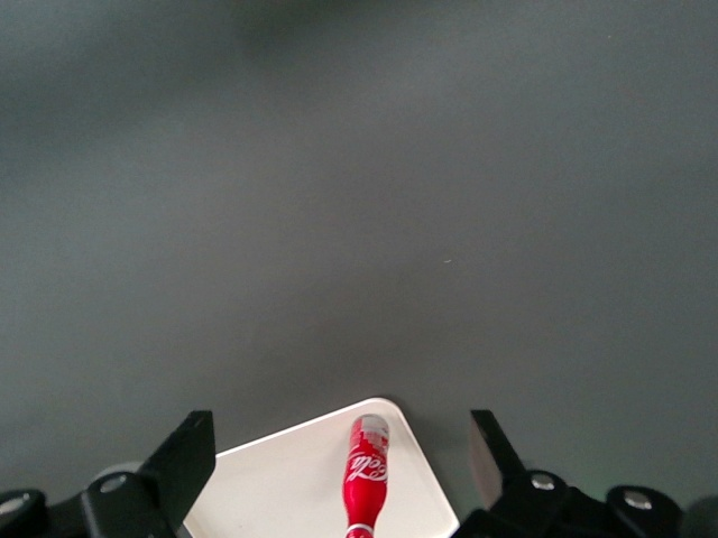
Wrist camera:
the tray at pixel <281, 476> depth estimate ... 0.617m.
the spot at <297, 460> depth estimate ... 0.607m.
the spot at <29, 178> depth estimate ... 0.513m.
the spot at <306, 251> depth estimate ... 0.520m.
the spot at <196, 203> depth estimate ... 0.510m.
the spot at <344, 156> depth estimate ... 0.486m.
